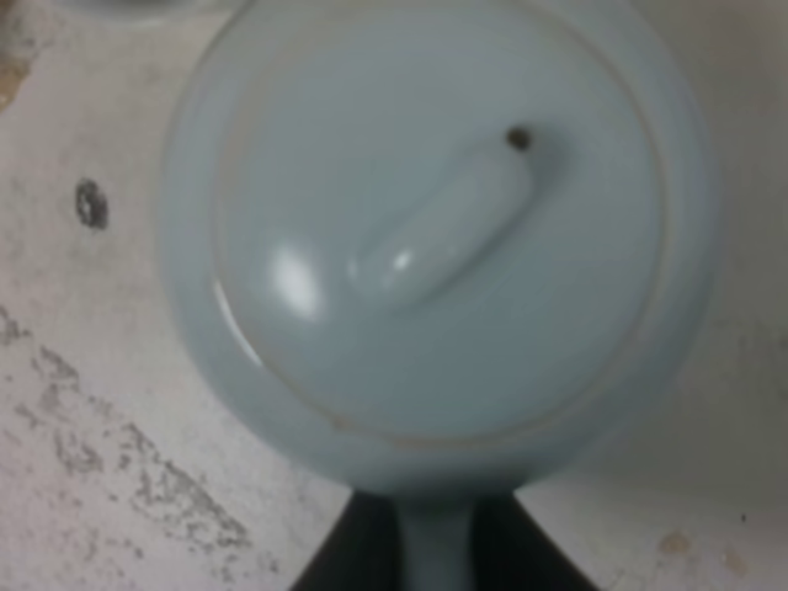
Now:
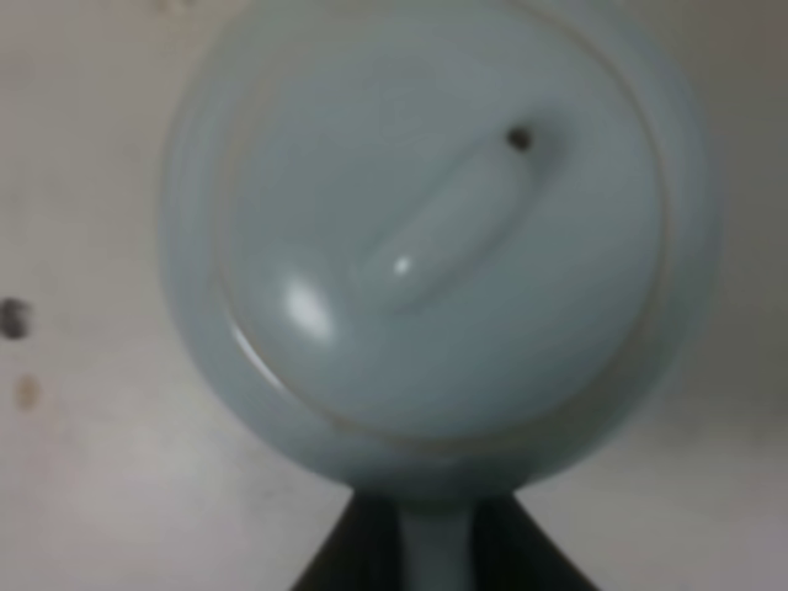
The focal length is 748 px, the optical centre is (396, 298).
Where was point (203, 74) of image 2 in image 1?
out of view
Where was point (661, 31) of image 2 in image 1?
out of view
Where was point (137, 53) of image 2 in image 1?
out of view
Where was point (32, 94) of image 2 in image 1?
out of view
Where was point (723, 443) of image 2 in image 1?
out of view
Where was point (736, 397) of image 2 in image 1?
out of view
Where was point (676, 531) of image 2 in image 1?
out of view
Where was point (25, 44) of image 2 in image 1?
out of view
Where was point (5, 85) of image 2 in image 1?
out of view
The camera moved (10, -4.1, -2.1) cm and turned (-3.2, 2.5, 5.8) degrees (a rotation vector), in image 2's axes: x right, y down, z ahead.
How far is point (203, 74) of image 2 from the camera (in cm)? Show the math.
In image 1: out of view, so can't triangulate
Depth: about 16.0 cm
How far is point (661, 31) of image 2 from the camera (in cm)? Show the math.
In image 1: out of view, so can't triangulate
Depth: about 15.4 cm
